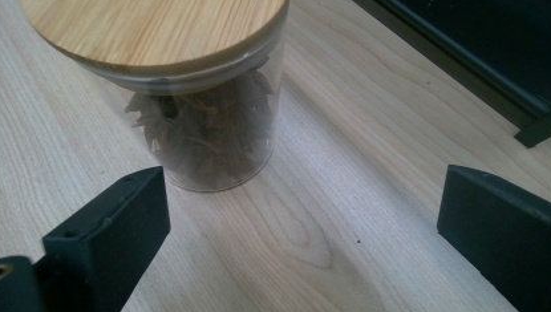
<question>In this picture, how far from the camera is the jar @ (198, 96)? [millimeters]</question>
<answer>72</answer>
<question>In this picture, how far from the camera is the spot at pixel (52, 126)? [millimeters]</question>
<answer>149</answer>
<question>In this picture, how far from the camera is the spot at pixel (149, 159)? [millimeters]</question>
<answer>143</answer>
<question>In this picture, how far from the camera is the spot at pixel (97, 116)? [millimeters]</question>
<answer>153</answer>
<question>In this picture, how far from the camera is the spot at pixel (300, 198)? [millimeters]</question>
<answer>139</answer>
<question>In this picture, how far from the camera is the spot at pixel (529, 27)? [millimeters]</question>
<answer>181</answer>
